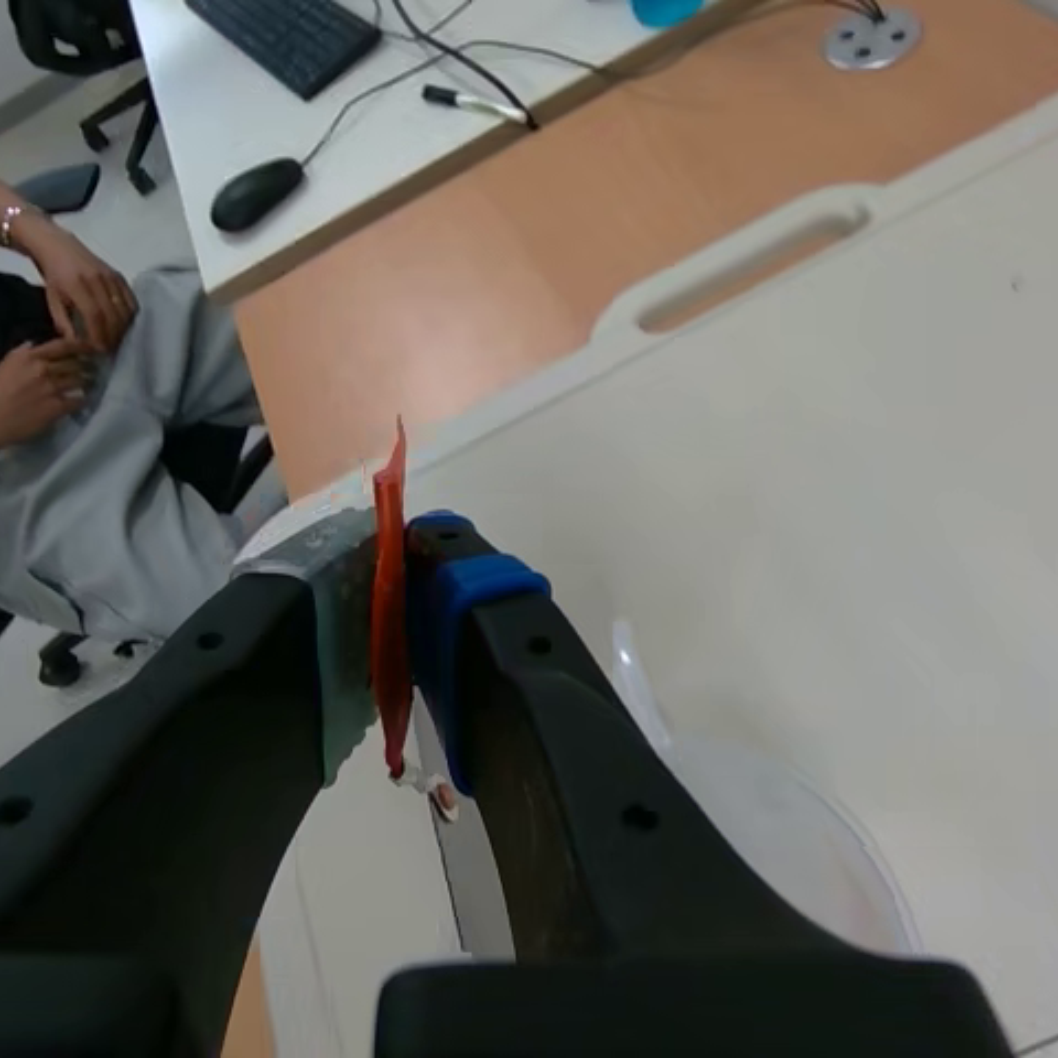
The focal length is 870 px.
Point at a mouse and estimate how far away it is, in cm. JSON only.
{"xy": [254, 192], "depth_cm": 85.8}
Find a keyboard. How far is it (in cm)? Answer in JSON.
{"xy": [303, 42], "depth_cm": 99.0}
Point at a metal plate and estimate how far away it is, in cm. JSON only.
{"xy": [860, 42], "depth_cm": 71.7}
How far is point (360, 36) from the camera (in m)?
0.951
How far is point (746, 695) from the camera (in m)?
0.274
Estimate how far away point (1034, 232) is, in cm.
31.6
